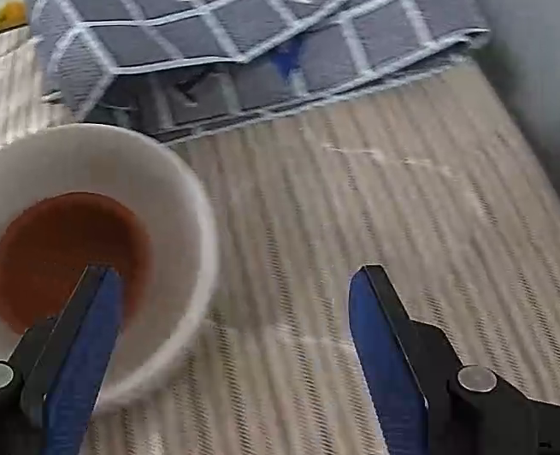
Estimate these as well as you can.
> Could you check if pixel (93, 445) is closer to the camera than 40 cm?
yes
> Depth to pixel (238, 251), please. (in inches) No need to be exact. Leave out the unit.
10
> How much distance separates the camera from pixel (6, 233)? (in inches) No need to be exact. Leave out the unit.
8
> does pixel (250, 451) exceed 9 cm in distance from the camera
yes
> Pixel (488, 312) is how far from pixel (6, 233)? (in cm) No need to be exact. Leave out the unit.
22
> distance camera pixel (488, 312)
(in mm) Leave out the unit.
232
